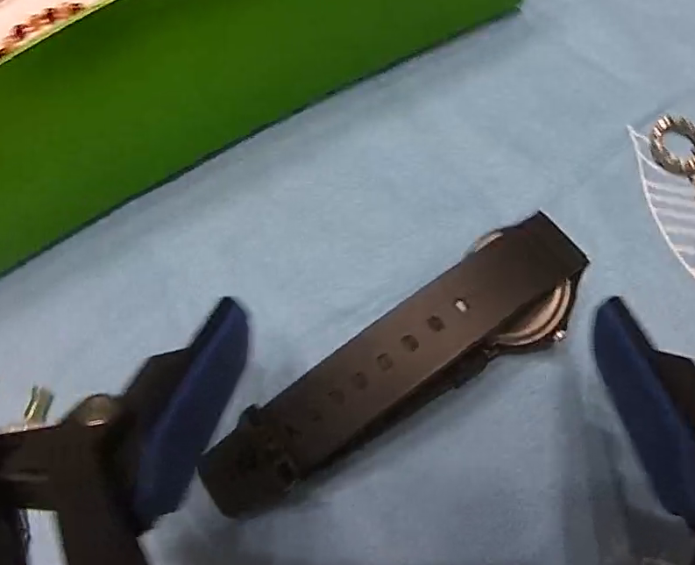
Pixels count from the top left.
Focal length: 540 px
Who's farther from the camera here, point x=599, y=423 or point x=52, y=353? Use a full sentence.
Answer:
Out of point x=599, y=423 and point x=52, y=353, the one further from the camera is point x=52, y=353.
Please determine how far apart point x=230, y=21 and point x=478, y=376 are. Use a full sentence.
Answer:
The Euclidean distance from point x=230, y=21 to point x=478, y=376 measures 12.0 cm.
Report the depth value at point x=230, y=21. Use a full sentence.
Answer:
Point x=230, y=21 lies at roughly 13.8 cm from the camera.
